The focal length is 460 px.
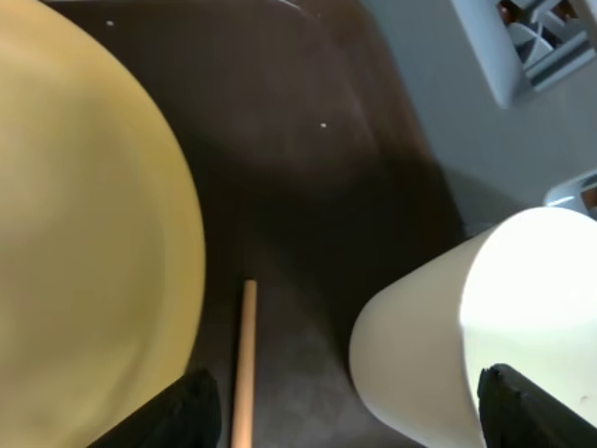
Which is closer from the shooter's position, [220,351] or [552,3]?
[220,351]

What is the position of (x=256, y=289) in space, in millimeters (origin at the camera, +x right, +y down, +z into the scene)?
(-15, 24, 170)

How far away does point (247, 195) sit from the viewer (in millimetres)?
178

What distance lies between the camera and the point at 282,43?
200 millimetres

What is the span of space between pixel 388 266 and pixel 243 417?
81 millimetres

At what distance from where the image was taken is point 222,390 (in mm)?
158

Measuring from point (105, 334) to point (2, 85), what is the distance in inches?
3.32

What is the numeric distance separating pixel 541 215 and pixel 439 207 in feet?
0.283

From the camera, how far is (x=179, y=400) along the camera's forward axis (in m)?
0.078

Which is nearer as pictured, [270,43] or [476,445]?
[476,445]

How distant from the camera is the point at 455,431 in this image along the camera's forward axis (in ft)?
0.336

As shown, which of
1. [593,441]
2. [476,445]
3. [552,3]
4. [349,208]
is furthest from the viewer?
[552,3]

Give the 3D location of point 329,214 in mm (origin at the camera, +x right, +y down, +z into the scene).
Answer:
(13, -4, 187)

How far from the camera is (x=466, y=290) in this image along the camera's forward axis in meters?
0.099

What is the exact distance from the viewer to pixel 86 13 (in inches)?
6.96

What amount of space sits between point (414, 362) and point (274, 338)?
2.46 inches

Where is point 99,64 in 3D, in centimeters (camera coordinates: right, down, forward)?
(-6.2, -5.0, 15.2)

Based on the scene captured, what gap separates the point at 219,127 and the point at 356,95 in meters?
0.065

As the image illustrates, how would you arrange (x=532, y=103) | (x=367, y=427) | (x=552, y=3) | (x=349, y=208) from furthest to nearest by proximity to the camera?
(x=552, y=3)
(x=349, y=208)
(x=367, y=427)
(x=532, y=103)

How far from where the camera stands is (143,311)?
0.485 ft

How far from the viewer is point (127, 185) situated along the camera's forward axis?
15.4 centimetres

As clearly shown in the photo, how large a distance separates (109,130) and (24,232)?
0.041 meters
